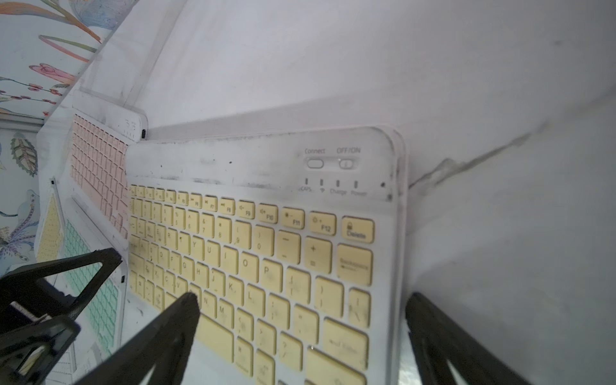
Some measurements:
In the end effector's frame, where vertically is the keys at [266, 249] compared with the gripper's line of pointing? -> 6 millimeters up.
Advance the TCP 18 millimeters along its approach direction: would it remain short of the keys at [266, 249]? Reply YES or NO. -> YES.
Is the gripper to the left of the keys at [266, 249] in the image? Reply YES or NO. -> NO.
